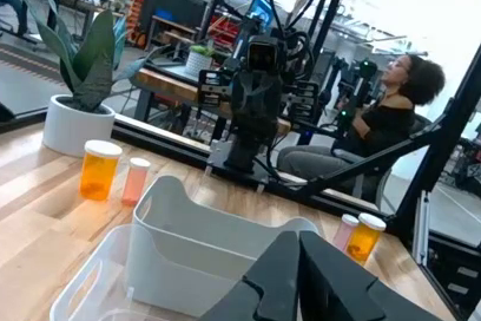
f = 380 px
How far ahead, along the approach direction, is the small white cap at 99,149 from the gripper fingers?
37.4 centimetres
Test item: indicate whether the small white cap at 99,149 is located left or right of the gripper.
Left
